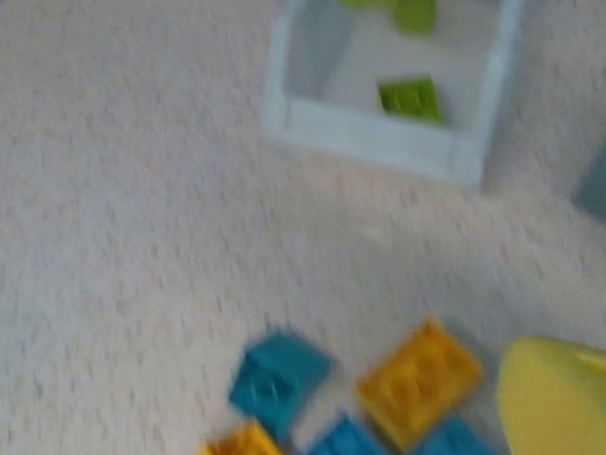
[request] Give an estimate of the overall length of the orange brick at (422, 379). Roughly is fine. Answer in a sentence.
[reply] The estimated length of the orange brick at (422, 379) is 0.05 metres.
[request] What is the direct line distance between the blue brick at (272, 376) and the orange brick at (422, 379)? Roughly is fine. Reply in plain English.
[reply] Straight-line distance, the blue brick at (272, 376) to the orange brick at (422, 379): 0.06 metres.
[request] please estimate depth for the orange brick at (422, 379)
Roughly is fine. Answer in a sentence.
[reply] The z-distance from the camera to the orange brick at (422, 379) is 0.26 metres.
